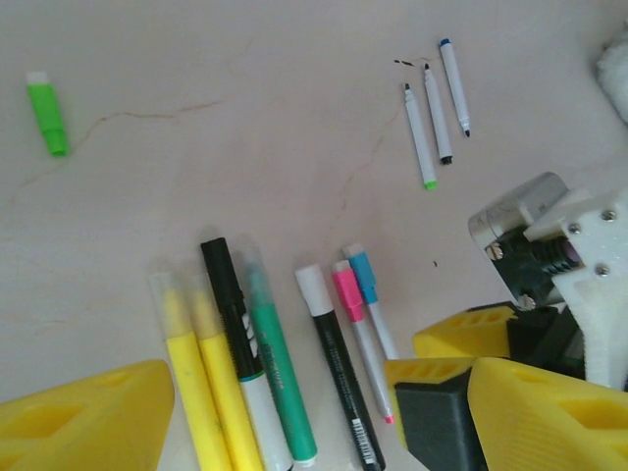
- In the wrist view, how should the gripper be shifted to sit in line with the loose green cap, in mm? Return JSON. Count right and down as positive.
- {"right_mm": -139, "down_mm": -41}
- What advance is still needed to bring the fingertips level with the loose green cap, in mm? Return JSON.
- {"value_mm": 132}
